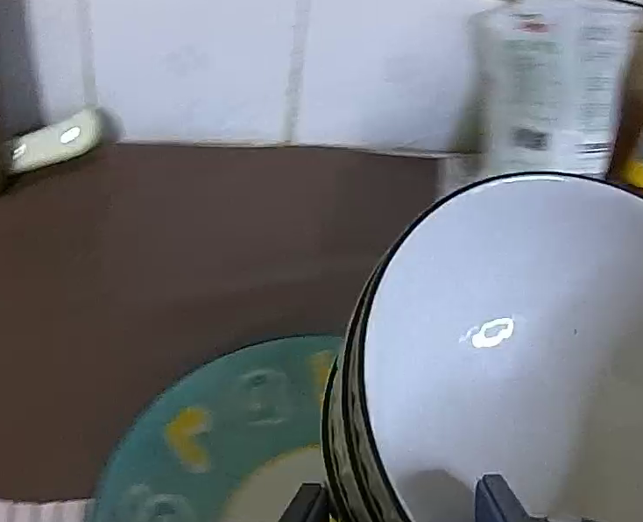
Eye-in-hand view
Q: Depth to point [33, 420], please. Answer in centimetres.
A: Roughly 29.8 cm.
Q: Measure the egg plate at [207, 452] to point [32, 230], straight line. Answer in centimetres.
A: 21.3 cm or so.
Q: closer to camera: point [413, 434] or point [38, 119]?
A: Closer: point [413, 434]
